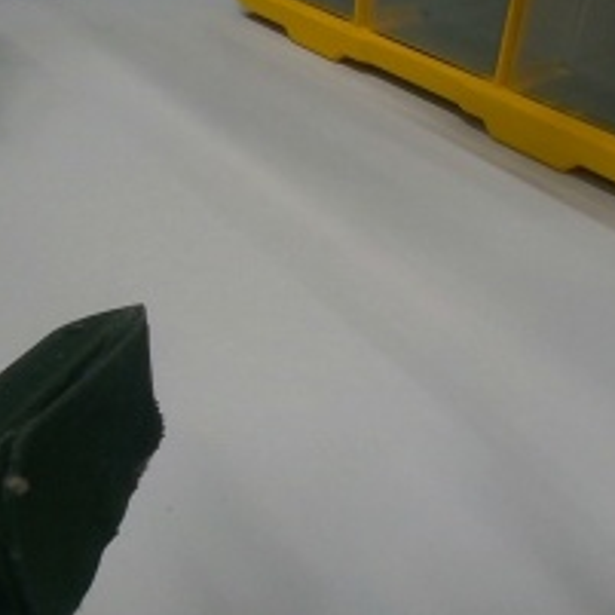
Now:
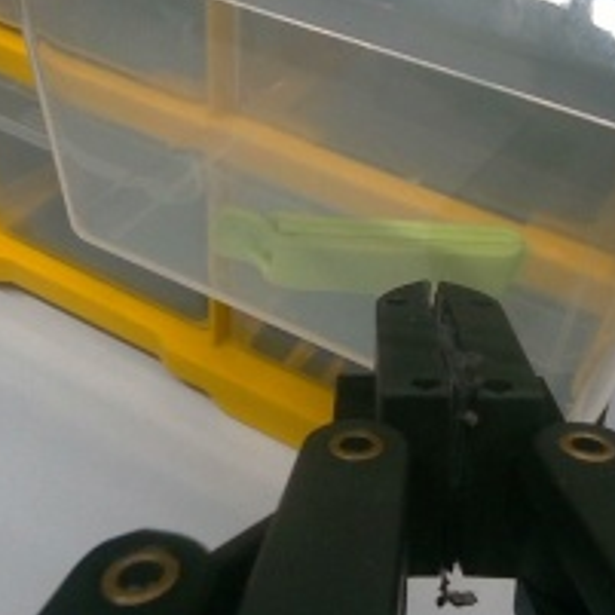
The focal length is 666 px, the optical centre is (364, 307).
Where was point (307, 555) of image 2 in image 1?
on the gripper
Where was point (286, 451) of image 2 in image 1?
[527, 159]
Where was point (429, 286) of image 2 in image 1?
out of view
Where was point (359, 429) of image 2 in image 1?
on the gripper
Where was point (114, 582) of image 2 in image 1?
on the gripper
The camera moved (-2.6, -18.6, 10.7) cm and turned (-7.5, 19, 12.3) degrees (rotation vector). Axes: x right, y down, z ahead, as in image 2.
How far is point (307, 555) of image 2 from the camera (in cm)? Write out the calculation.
Same point in image 1: it moves with the camera, so can't triangulate
Estimated depth ≈ 5.8 cm
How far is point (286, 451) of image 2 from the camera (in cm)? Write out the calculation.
Same point in image 1: (527, 159)
Lens distortion: small
Without the rotation = (527, 159) rotated by (7.5, -19, -12.3) degrees = (261, 59)
Disparity in y = 59 - 451 = -392 px
Pixels from centre = 59 - 307 = -248 px
Depth = (focal length * move down - pixels from centre * move ahead) / disparity = (666 * (-18.6) - (-248) * 10.7) / (-392) = (-12387.6 - (-2653.6)) / (-392) = -9734 / (-392) = 24.8 cm
